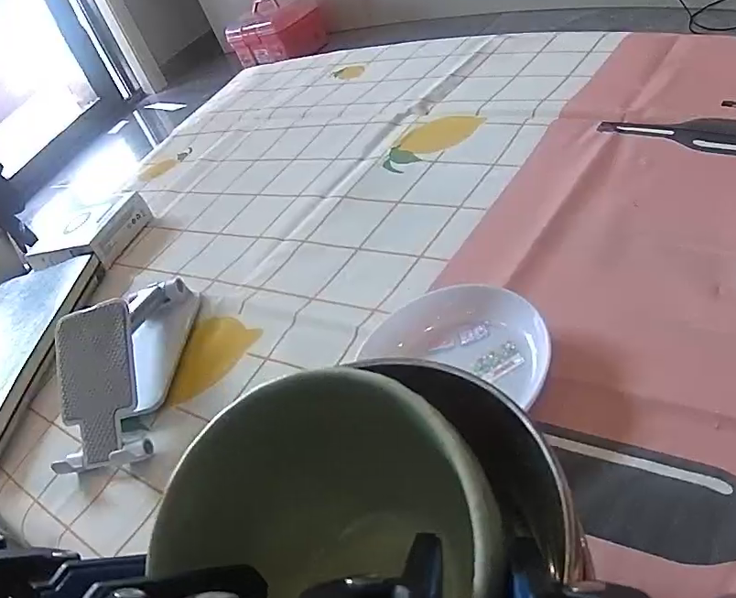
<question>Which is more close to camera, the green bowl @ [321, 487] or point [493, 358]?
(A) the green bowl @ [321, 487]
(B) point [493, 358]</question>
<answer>(A)</answer>
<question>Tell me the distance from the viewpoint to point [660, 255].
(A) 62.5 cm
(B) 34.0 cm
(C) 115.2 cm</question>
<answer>(B)</answer>
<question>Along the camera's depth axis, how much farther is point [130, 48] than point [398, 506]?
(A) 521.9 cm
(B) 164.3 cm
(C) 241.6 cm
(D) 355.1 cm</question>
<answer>(C)</answer>
